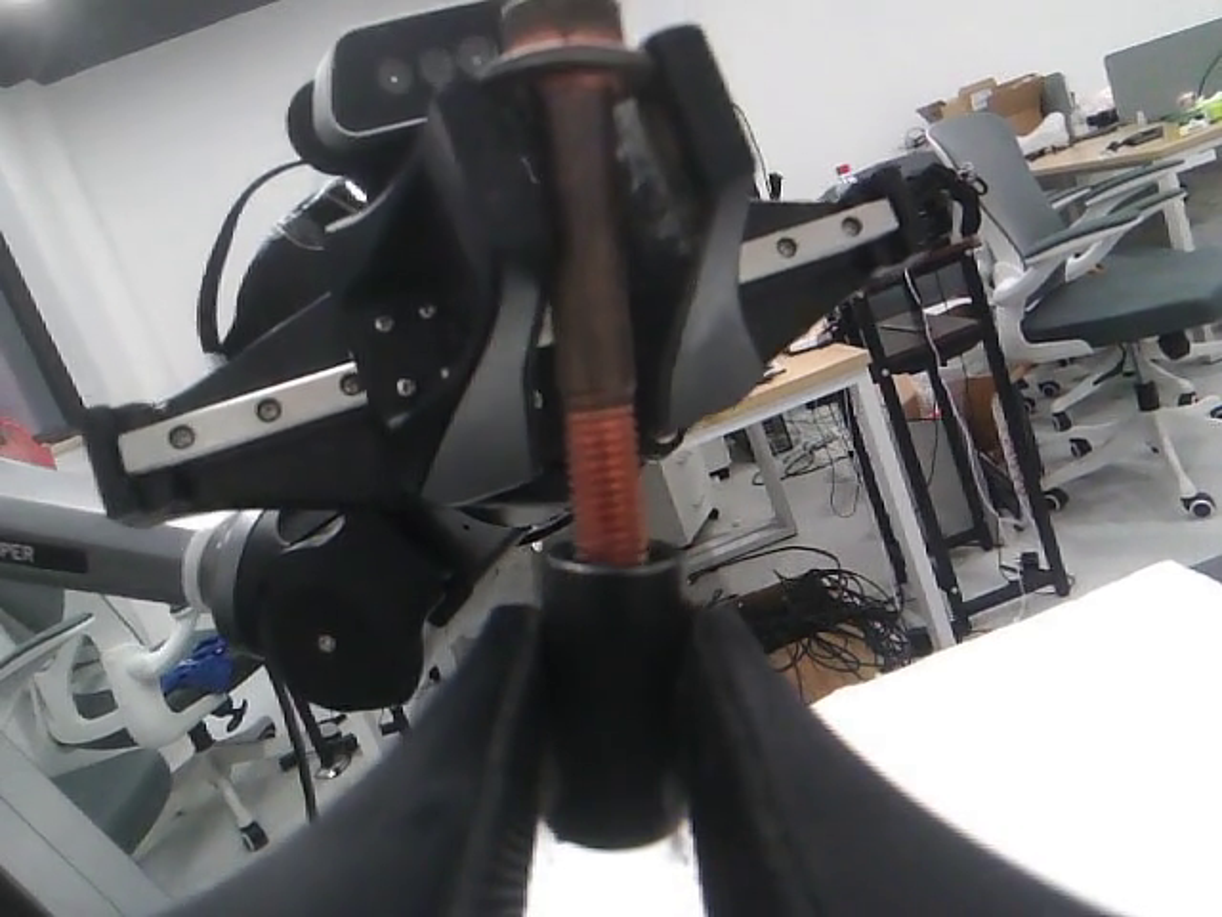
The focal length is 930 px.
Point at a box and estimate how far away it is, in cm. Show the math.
Position in the image: (1016, 100)
Endpoints: (928, 105), (1041, 105)
Size in the image = 1041 - 928 = 113 px
Actual size ≈ 48.7 cm
Distance = focal length × actual size / size in the image = 930 × 48.7 / 113 = 400.8 cm
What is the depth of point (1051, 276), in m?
2.523
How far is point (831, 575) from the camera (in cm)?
214.6
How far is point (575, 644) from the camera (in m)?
0.107
